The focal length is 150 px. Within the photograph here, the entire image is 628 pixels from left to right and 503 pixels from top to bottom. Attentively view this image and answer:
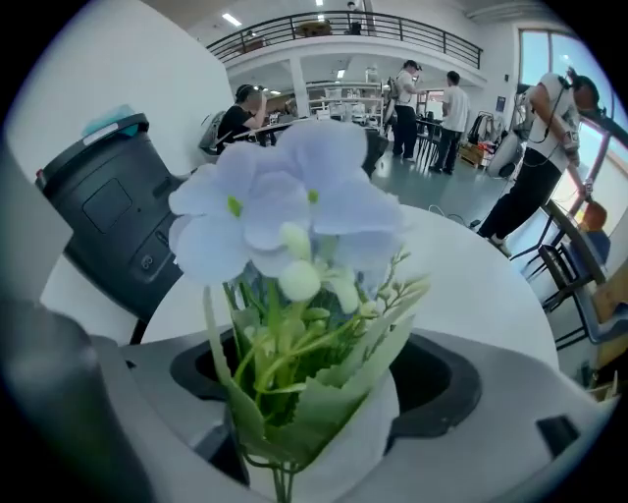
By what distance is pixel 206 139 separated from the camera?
1.06 metres

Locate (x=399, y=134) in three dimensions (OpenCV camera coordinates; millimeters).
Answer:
(1543, -2189, 2075)

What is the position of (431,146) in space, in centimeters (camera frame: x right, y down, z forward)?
(205.4, -189.9, 190.6)

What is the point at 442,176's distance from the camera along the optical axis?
1835 millimetres

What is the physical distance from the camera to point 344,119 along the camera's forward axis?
108.9 cm

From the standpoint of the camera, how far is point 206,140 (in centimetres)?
107.7

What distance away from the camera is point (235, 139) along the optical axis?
3.729 ft

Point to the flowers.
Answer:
(294, 197)

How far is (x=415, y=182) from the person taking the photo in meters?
1.72

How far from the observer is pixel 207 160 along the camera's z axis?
1203mm

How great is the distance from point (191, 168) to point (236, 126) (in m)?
0.61

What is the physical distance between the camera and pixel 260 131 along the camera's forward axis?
102.9 cm
